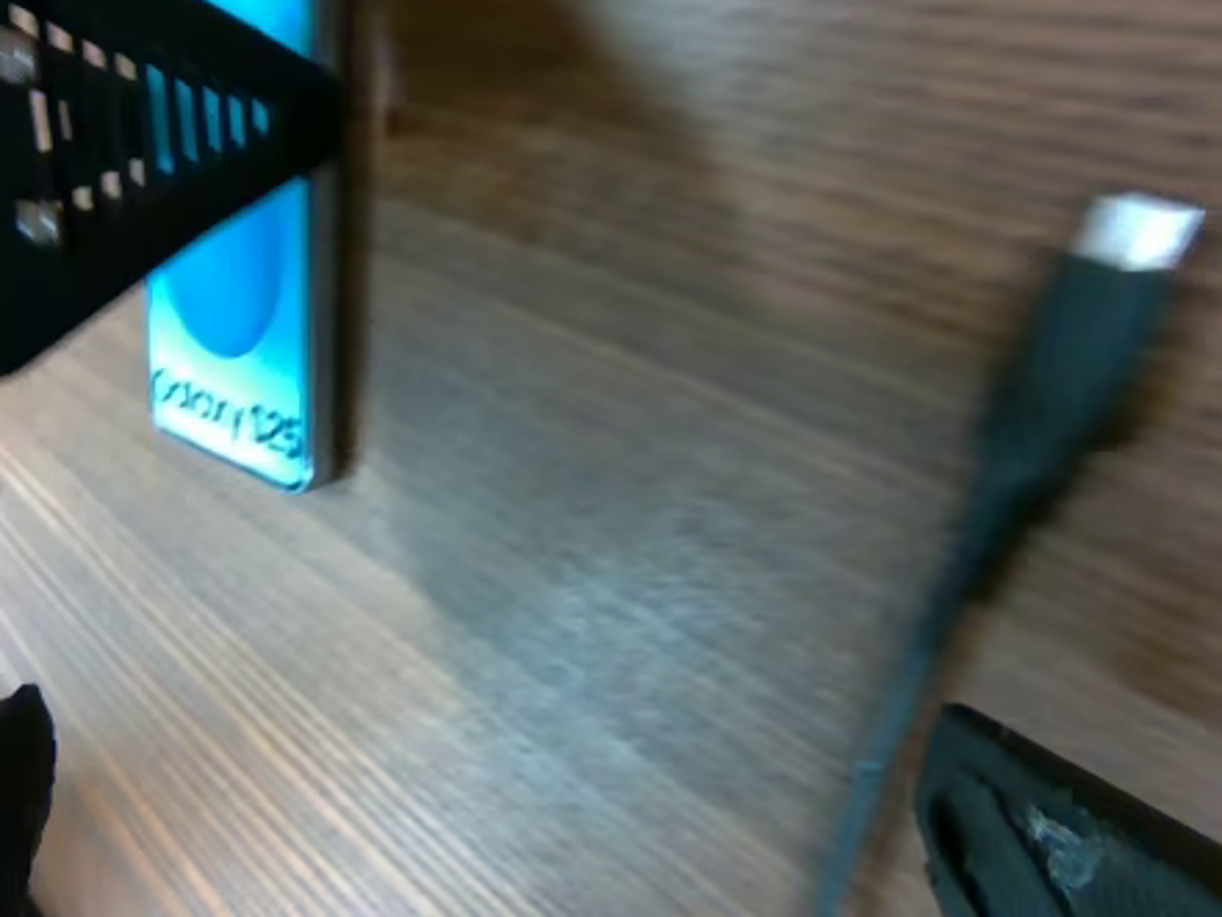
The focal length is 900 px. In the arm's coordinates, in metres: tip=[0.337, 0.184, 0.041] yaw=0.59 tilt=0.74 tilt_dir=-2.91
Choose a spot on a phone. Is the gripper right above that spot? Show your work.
Phone: at (239, 297)
Where the gripper would land: (723, 596)
Offset right in the image ~ -0.112 m
Offset up in the image ~ 0.040 m
Image right, in the arm's axes = (cos(yaw), sin(yaw)) = (cos(0.59), sin(0.59)) = (0.831, 0.556)
Image up, in the arm's axes = (-sin(yaw), cos(yaw)) = (-0.556, 0.831)
Move = offset right * image right + offset up * image up = -0.112 * (0.831, 0.556) + 0.040 * (-0.556, 0.831) = (-0.115, -0.029) m
Target = tip + move = (0.337, 0.184) + (-0.115, -0.029) = (0.222, 0.155) m
Distance to move = sqrt((-0.115)**2 + (-0.029)**2) = 0.119 m
Lined up (within 0.02 m)? 0.119 >= 0.02, so no
